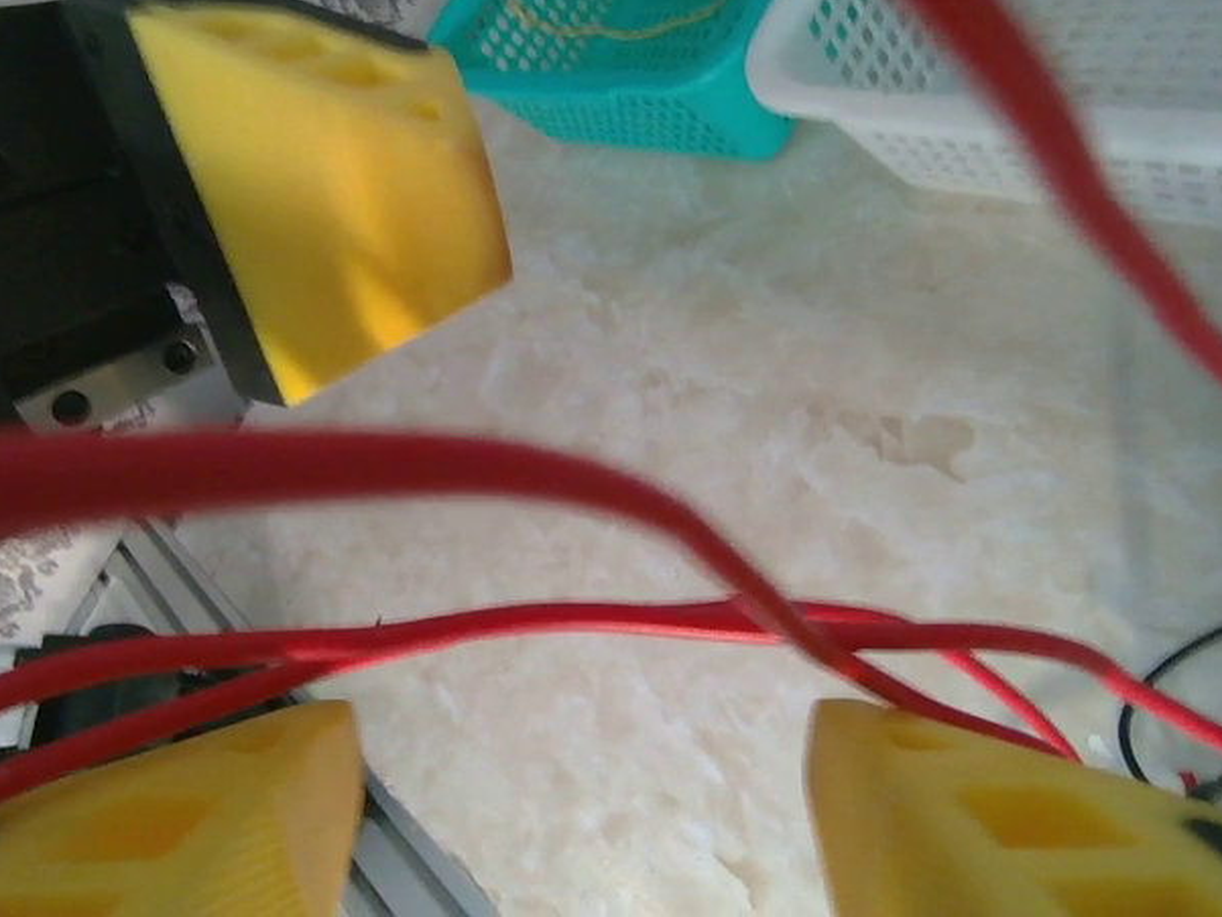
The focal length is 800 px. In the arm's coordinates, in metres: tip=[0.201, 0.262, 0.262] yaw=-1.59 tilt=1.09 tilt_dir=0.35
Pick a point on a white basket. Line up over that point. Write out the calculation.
White basket: pixel (1129, 17)
Where the gripper would land: (987, 839)
Offset right in the picture ~ 0.140 m
Offset up in the picture ~ 0.325 m
Picture right, in the arm's axes = (cos(yaw), sin(yaw)) = (cos(-1.59), sin(-1.59)) = (-0.019, -1.000)
Picture up, in the arm's axes = (-sin(yaw), cos(yaw)) = (1.000, -0.019)
Move = offset right * picture right + offset up * picture up = 0.140 * (-0.019, -1.000) + 0.325 * (1.000, -0.019) = (0.322, -0.146) m
New position = tip + move = (0.201, 0.262) + (0.322, -0.146) = (0.523, 0.116) m
Length of the move = sqrt(0.322**2 + (-0.146)**2) = 0.354 m
Lined up already (within 0.02 m)? 0.354 >= 0.02, so no
